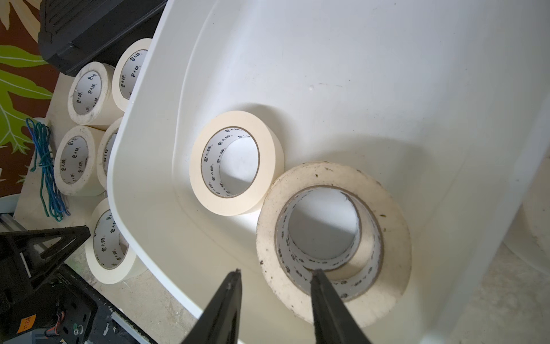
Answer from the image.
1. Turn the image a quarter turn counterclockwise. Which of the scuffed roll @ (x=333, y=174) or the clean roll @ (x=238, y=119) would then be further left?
the clean roll
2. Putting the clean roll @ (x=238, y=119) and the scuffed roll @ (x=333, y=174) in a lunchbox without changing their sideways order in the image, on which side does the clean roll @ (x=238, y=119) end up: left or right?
left
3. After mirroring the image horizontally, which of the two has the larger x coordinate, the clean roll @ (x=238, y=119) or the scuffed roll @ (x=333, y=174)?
the clean roll
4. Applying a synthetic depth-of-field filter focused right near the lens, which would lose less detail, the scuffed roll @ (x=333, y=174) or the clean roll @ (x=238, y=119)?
the scuffed roll
